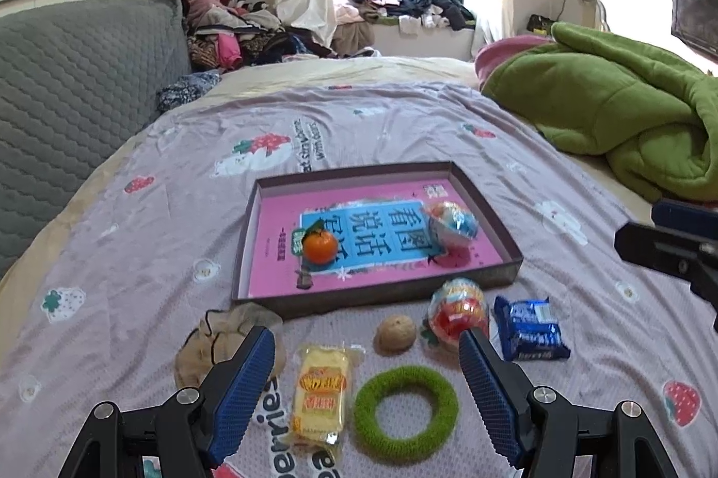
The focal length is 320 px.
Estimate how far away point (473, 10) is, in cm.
240.6
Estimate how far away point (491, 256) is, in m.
0.350
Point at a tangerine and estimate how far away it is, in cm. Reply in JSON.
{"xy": [319, 246], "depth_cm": 33.7}
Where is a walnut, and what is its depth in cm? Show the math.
Location: (397, 333)
Edge pixels: (376, 333), (416, 333)
Size in pixels = 416 - 376 = 40 px
Physical size: about 3.4 cm
Distance = focal length * physical size / size in pixels = 320 * 3.4 / 40 = 27.2 cm
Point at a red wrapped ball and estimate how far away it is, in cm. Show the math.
Location: (458, 312)
Edge pixels: (427, 324), (485, 300)
Size in pixels = sqrt((485 - 427)^2 + (324 - 300)^2) = 63 px
Physical size: about 5.2 cm
Distance = focal length * physical size / size in pixels = 320 * 5.2 / 63 = 26.4 cm
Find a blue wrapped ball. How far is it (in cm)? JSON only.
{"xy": [453, 220], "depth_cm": 33.1}
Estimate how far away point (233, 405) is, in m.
0.074
